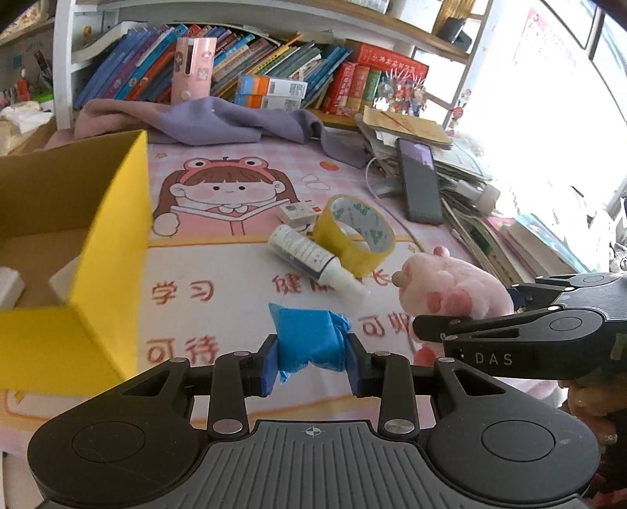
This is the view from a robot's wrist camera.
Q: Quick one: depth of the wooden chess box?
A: not visible
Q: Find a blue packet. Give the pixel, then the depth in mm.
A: (309, 338), 139 mm
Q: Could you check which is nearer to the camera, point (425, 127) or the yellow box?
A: the yellow box
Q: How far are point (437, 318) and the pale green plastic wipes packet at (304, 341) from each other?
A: pale green plastic wipes packet not found
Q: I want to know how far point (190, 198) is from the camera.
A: 354 mm
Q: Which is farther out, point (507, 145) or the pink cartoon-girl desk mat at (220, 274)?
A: point (507, 145)
